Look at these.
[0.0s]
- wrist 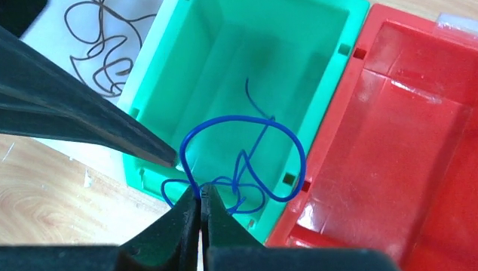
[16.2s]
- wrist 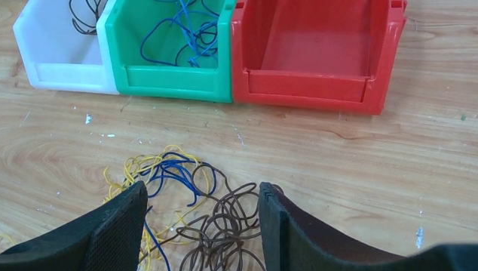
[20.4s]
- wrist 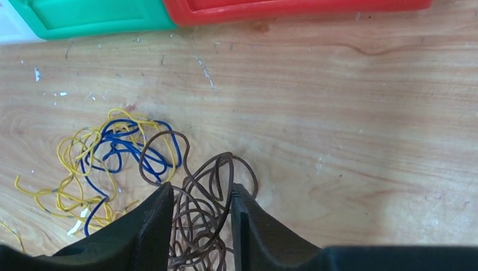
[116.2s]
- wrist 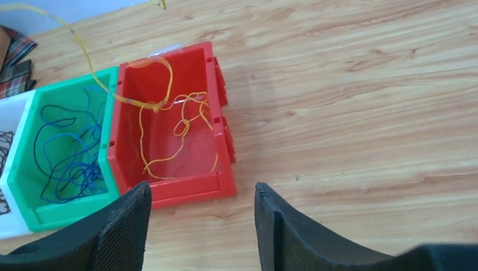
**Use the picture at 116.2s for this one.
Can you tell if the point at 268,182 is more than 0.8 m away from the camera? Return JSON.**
{"estimate": false}

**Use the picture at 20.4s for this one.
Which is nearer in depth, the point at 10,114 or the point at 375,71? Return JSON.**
{"estimate": "point at 375,71"}

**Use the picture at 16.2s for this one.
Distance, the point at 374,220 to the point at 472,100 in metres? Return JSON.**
{"estimate_m": 0.13}

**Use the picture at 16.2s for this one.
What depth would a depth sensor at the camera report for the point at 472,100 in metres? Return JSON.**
{"estimate_m": 0.27}

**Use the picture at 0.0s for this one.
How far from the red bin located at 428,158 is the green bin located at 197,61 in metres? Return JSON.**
{"estimate_m": 0.21}

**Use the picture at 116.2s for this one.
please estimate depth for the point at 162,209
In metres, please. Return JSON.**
{"estimate_m": 0.36}

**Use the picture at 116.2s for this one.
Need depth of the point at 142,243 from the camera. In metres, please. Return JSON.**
{"estimate_m": 0.13}

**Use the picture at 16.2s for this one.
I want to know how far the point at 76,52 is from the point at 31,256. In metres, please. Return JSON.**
{"estimate_m": 0.39}

